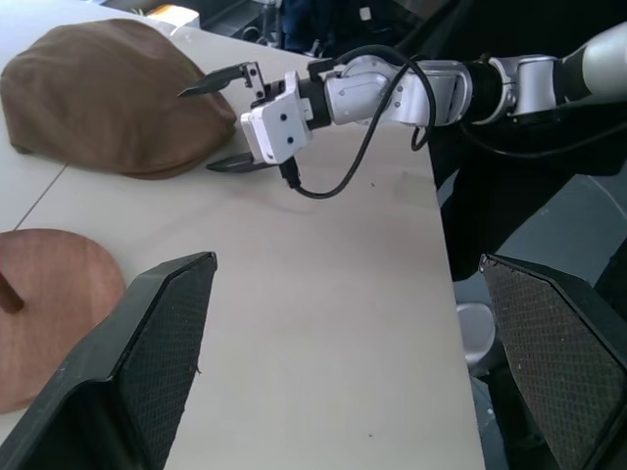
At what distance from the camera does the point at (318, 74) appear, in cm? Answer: approximately 35.1 cm
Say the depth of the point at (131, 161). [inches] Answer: approximately 14.4 in
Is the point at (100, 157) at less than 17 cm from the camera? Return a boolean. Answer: false
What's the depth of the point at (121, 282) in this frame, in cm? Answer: approximately 29.2 cm
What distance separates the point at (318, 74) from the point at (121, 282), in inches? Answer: approximately 9.6 in
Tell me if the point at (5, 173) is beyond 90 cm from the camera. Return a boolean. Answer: false
